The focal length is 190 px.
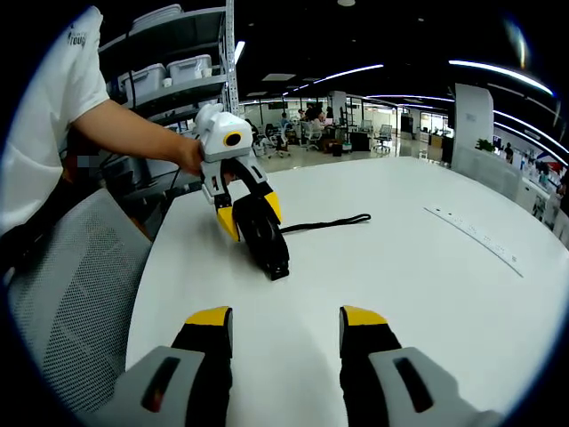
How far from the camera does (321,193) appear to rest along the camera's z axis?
45.1cm

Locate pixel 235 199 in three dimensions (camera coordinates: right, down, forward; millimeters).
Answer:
(-136, -51, 471)

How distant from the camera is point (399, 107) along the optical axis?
15.335 ft

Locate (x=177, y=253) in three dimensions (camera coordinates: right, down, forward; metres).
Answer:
(-0.193, 0.059, 0.284)

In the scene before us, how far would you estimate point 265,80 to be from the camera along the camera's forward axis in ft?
14.384

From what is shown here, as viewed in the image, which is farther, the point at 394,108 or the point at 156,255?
the point at 394,108

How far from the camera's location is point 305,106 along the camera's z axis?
5.152 meters

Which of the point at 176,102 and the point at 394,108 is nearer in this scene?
the point at 176,102

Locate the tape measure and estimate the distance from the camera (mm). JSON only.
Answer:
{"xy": [264, 237], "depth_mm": 222}

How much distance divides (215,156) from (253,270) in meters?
0.176

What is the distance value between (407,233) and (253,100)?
6110 mm

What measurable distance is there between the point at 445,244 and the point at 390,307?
0.183 metres

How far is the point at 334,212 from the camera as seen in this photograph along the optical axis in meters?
0.367

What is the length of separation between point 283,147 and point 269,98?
218.8 cm

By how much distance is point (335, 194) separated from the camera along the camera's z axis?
0.444 m

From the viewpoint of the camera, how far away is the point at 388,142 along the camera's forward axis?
4.684 metres

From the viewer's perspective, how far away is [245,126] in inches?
9.47

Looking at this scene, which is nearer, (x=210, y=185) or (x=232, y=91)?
(x=210, y=185)
